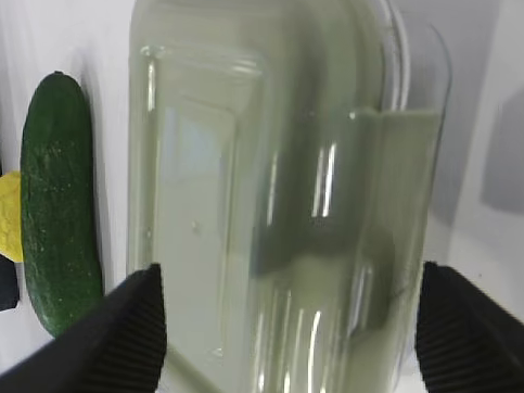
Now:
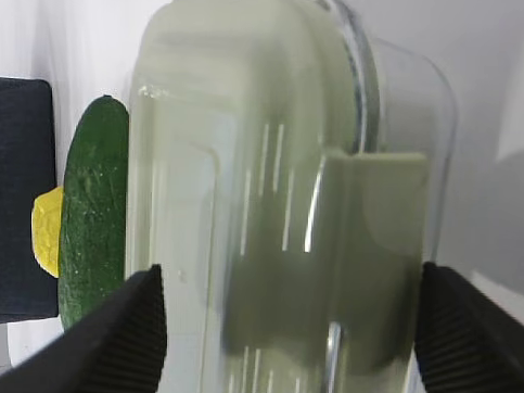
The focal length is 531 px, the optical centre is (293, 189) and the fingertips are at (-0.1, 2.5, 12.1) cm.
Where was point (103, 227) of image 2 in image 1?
[65, 202]
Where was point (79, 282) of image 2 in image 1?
[46, 259]
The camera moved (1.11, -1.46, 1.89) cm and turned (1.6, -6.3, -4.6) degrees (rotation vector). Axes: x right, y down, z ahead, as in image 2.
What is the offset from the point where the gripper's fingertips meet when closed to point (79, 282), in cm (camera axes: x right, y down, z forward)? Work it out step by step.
Same point in image 1: (46, 259)
Lens distortion: small
Corrected for the turn = (46, 259) rotated by (-1.6, 6.3, 4.6) degrees = (108, 254)
Disparity in x = 108 - 79 = 29 px
Pixels from centre = 108 - 293 = -185 px
Depth = (focal length × move right - pixels from centre × move ahead) / disparity = (531 × 1.11 - (-185) × 1.89) / 29 = (589.41 - (-349.65)) / 29 = 939.06 / 29 = 32.4 cm
Right of the camera ≈ -12.9 cm
Down from the camera ≈ 5.6 cm
From the fingertips = (right, down, depth) - fingertips = (-12.9, 5.6, 32.4) - (-0.1, 2.5, 12.1) = (-12.8, 3.1, 20.3) cm
Would the fingertips close on that exact spot? no
